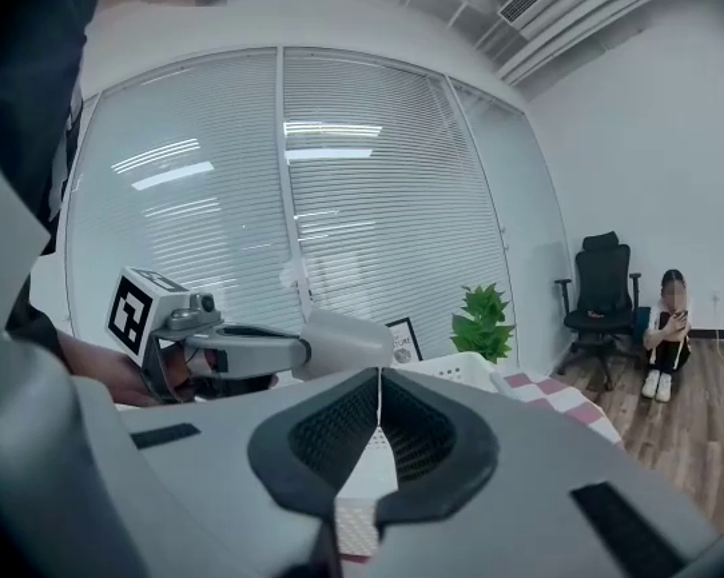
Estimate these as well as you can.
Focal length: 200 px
measured depth of the surface at <369, 106>: 75.2 cm
nearer of the cup @ <349, 341> and the surface at <321, 239>: the cup @ <349, 341>
the basket @ <446, 370> depth from viewpoint: 35.4 cm
